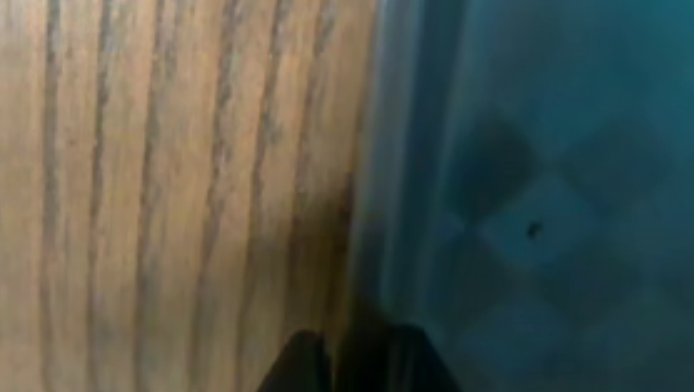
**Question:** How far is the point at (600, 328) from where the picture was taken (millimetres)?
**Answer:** 117 mm

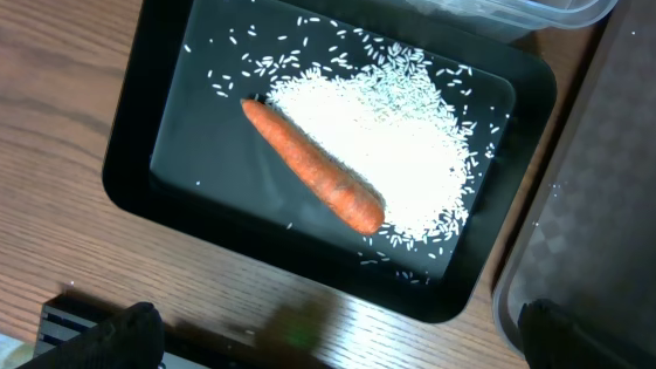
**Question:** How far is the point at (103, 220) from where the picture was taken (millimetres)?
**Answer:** 320 mm

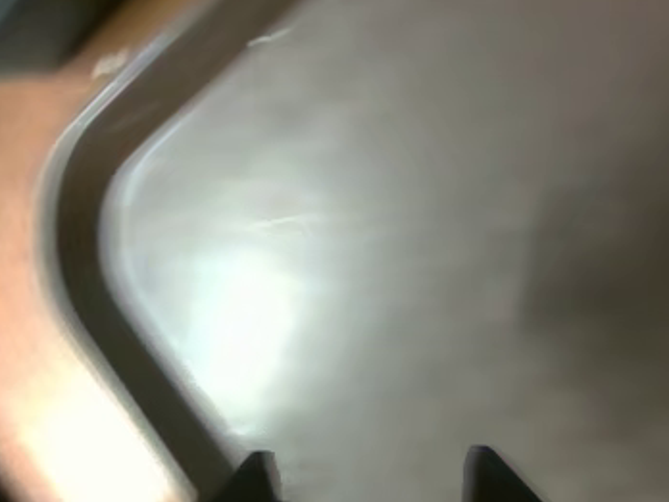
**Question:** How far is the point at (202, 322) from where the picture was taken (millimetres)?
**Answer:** 186 mm

